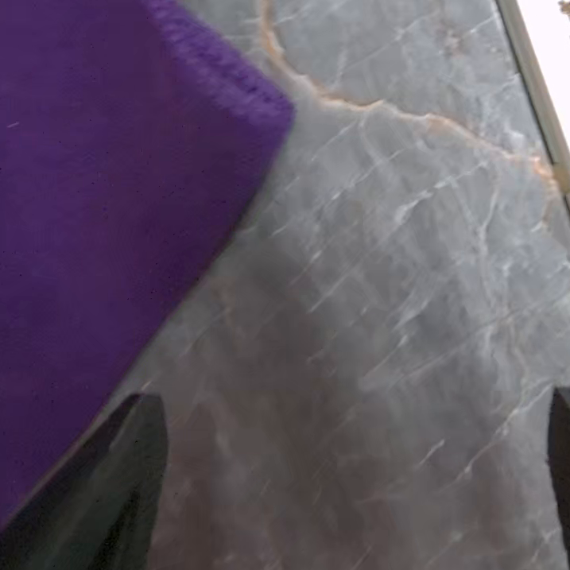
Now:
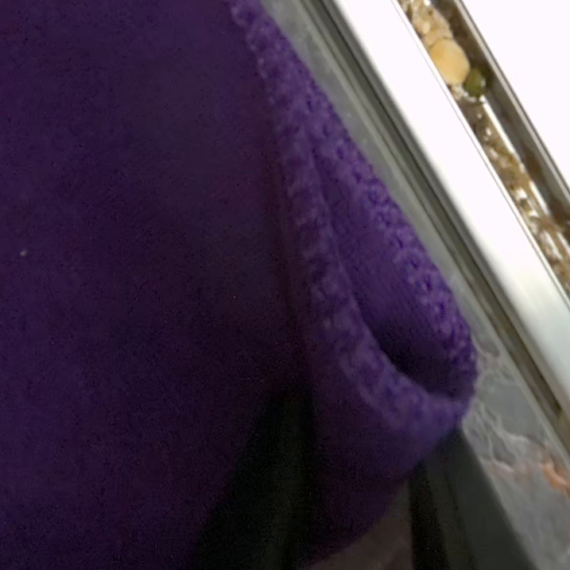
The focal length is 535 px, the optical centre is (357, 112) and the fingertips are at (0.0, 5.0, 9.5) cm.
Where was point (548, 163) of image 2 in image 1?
out of view
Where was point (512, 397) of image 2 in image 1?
[518, 106]
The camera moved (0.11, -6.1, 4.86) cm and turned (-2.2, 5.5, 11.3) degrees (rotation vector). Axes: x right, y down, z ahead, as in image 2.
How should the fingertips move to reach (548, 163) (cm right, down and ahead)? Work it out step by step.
In image 1: out of view, so can't triangulate
Depth by eye ≈ 9.5 cm
Right of the camera = (x − centre x) × depth / focal length = (548 − 357) × 9.5 / 535 = 3.4 cm
Down from the camera = (y − centre y) × depth / focal length = (163 − 112) × 9.5 / 535 = 0.9 cm
From the fingertips = (right, down, depth) − fingertips = (3.4, 0.9, 9.5) − (0.0, 5.0, 9.5) = (3.4, -4.1, 0.0) cm
Between the fingers? no
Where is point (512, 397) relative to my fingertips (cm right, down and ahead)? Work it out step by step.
In image 1: (518, 106)
Lens distortion: small
Corrected for the turn = (518, 106) rotated by (2.2, -5.5, -11.3) degrees = (458, 60)
Parallax in y = 60 − 397 = -337 px
Pixels from centre = 60 − 112 = -52 px
Depth = (focal length × move down − pixels from centre × move ahead) / parallax = (535 × (-6.1) − (-52) × 4.86) / (-337) = (-3263.5 − (-252.72)) / (-337) = -3010.78 / (-337) = 8.9 cm
Right of the camera ≈ 2.6 cm
Down from the camera ≈ 4.5 cm
From the fingertips = (right, down, depth) − fingertips = (2.6, 4.5, 8.9) − (0.0, 5.0, 9.5) = (2.6, -0.5, -0.6) cm
Between the fingers? maybe
